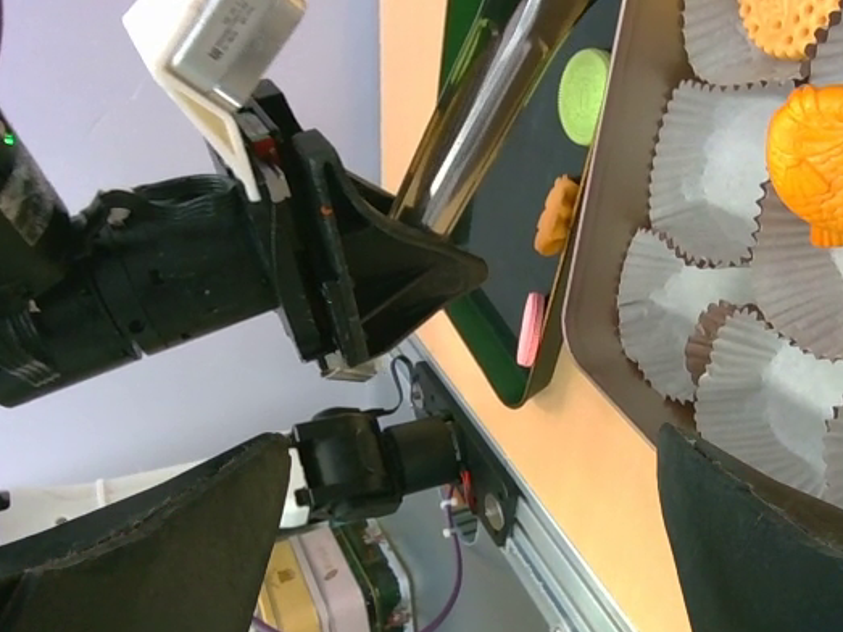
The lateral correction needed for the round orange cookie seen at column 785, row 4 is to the right.
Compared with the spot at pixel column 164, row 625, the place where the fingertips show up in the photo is higher.
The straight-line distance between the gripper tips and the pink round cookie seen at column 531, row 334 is 22.5 centimeters.
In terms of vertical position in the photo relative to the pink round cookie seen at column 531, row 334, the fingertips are further down.
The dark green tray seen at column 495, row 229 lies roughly 31.3 centimeters from the fingertips.
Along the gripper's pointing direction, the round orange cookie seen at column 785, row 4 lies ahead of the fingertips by 12.9 centimeters.
